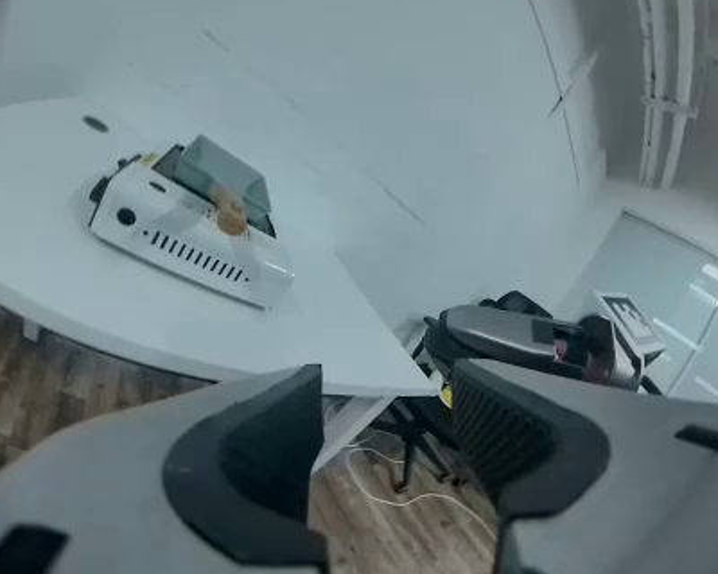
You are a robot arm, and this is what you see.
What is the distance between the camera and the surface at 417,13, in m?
roughly 0.585 metres
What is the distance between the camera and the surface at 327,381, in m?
roughly 0.385 metres
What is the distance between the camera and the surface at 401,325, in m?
roughly 1.461 metres
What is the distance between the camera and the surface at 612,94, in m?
roughly 1.228 metres
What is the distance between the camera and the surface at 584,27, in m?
roughly 0.803 metres
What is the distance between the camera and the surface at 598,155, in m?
roughly 1.550 metres
